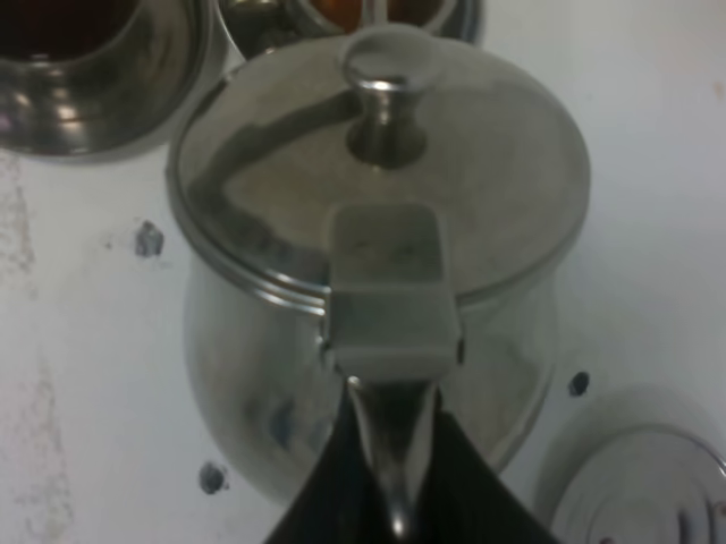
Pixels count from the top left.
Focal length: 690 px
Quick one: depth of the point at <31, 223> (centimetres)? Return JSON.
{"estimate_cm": 22.2}
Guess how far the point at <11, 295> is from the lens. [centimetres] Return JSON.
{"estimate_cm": 22.0}
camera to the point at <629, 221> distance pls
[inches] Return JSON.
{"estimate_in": 11.1}
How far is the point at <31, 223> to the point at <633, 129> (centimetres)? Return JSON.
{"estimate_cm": 22.7}
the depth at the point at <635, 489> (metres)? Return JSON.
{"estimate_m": 0.104}
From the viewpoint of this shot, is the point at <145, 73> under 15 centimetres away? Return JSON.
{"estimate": false}
